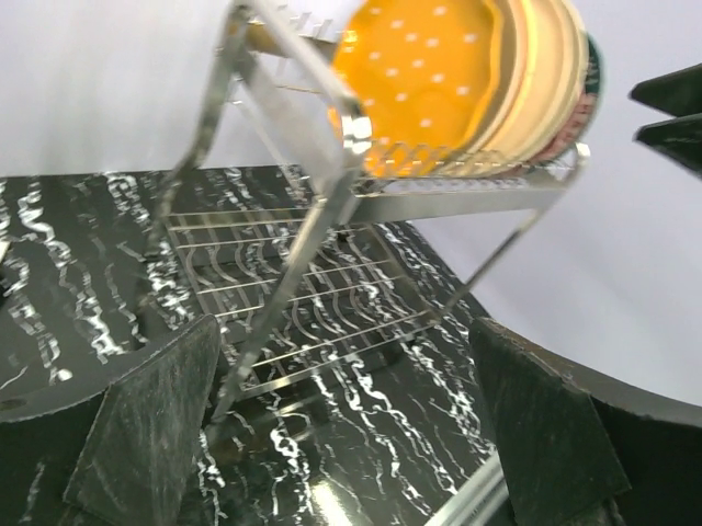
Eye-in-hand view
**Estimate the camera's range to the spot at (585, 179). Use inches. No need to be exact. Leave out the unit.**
31

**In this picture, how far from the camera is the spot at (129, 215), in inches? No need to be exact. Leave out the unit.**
26

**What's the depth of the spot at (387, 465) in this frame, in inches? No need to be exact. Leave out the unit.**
23

